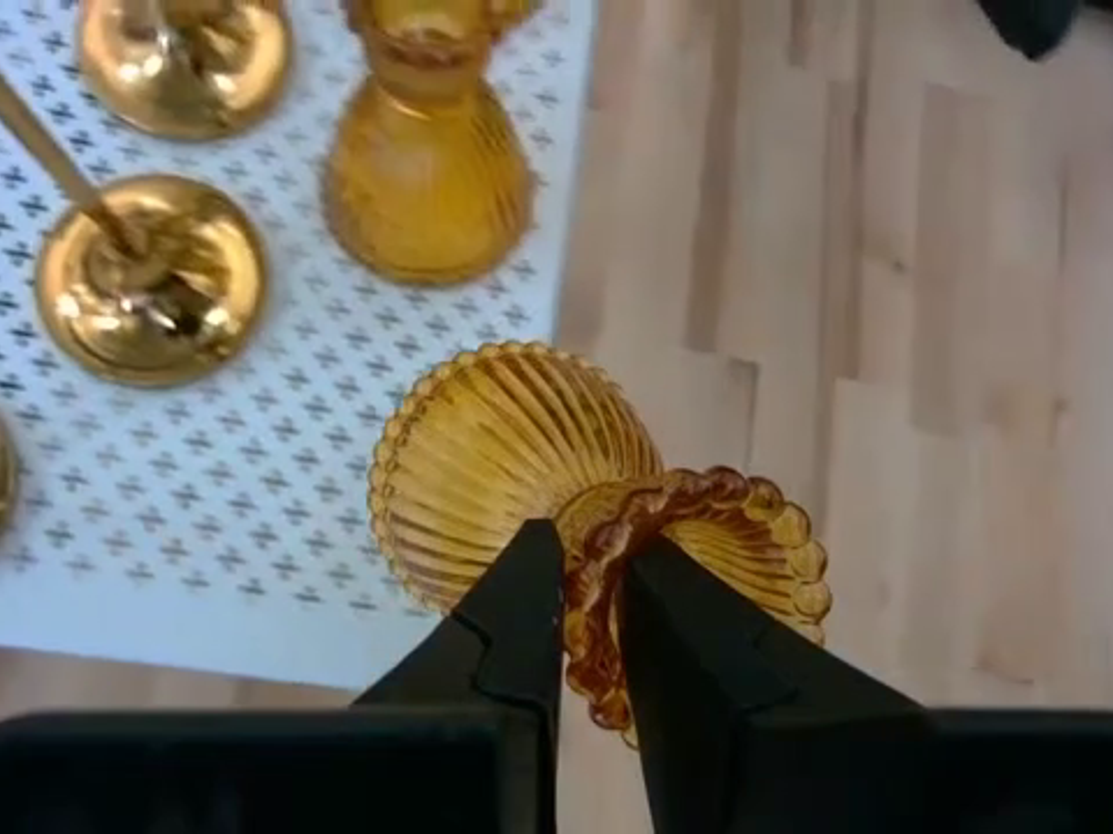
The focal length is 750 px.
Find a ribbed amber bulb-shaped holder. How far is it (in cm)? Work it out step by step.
Location: (430, 184)
Edges: (335, 142), (518, 142)
Apparent size = 518 − 335 = 183 px
Actual size ≈ 5.7 cm
Distance from the camera = focal length × actual size ÷ apparent size = 750 × 5.7 ÷ 183 = 23.4 cm
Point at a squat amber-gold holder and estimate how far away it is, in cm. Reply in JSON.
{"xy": [518, 443], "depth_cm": 15.2}
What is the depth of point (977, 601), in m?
0.402
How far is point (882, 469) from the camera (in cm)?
40.9
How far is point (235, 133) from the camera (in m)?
0.249
